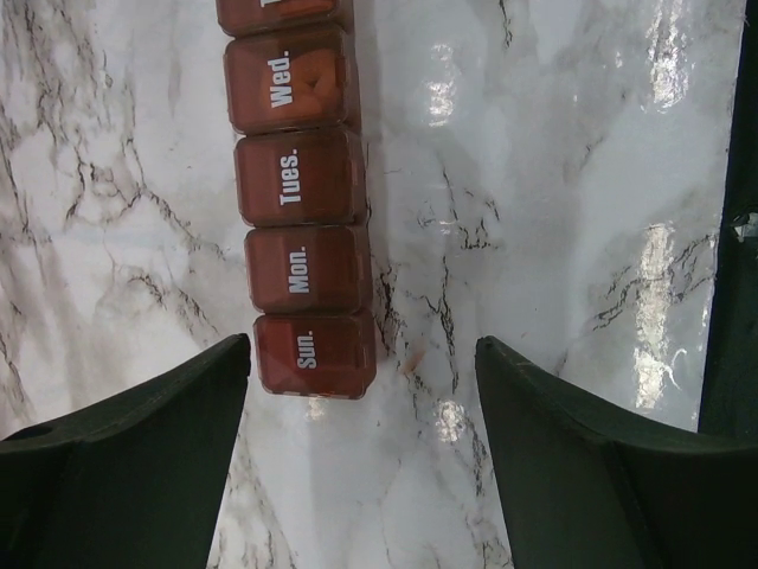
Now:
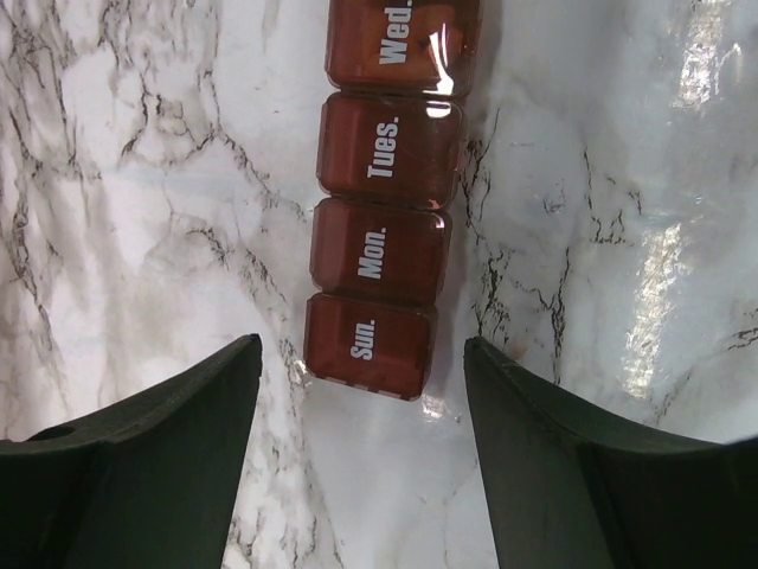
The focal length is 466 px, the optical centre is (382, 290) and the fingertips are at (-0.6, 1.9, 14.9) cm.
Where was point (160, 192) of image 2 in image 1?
[102, 248]
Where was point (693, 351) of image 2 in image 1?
[564, 335]
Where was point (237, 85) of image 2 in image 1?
[154, 148]
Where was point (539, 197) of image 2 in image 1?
[413, 215]
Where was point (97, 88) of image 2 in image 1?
[40, 163]
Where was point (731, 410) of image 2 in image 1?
[606, 385]
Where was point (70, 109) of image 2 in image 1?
[19, 184]
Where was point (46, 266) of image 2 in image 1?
[12, 325]
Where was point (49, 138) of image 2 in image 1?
[4, 211]
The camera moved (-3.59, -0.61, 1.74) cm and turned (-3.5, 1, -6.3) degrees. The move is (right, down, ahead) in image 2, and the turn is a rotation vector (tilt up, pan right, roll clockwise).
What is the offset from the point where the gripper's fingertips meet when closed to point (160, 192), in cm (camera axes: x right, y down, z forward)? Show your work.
Match in image 1: (102, 248)
Lens distortion: small
Corrected for the turn = (102, 248) rotated by (3.5, -1, 6.3) degrees = (96, 187)
Shift in x = 96 - 160 = -64 px
Pixels from centre = 96 - 382 = -286 px
Depth = (focal length * move right - pixels from centre * move ahead) / shift = (466 * (-3.59) - (-286) * 1.74) / (-64) = (-1672.94 - (-497.64)) / (-64) = -1175.3 / (-64) = 18.4 cm
Right of the camera = (x - centre x) * depth / focal length = (160 - 382) * 18.4 / 466 = -8.8 cm
Down from the camera = (y - centre y) * depth / focal length = (192 - 290) * 18.4 / 466 = -3.9 cm
From the fingertips = (right, down, depth) - fingertips = (-8.8, -3.9, 18.4) - (-0.6, 1.9, 14.9) = (-8.2, -5.8, 3.5) cm
Between the fingers? no
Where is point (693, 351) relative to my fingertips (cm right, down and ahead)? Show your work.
Match in image 1: (564, 335)
Lens distortion: small
Corrected for the turn = (564, 335) rotated by (3.5, -1, 6.3) degrees = (549, 325)
Shift in x = 549 - 693 = -144 px
Pixels from centre = 549 - 382 = 167 px
Depth = (focal length * move right - pixels from centre * move ahead) / shift = (466 * (-3.59) - 167 * 1.74) / (-144) = (-1672.94 - 290.58) / (-144) = -1963.52 / (-144) = 13.6 cm
Right of the camera = (x - centre x) * depth / focal length = (693 - 382) * 13.6 / 466 = 9.1 cm
Down from the camera = (y - centre y) * depth / focal length = (351 - 290) * 13.6 / 466 = 1.8 cm
From the fingertips = (right, down, depth) - fingertips = (9.1, 1.8, 13.6) - (-0.6, 1.9, 14.9) = (9.7, -0.1, -1.3) cm
Between the fingers? no
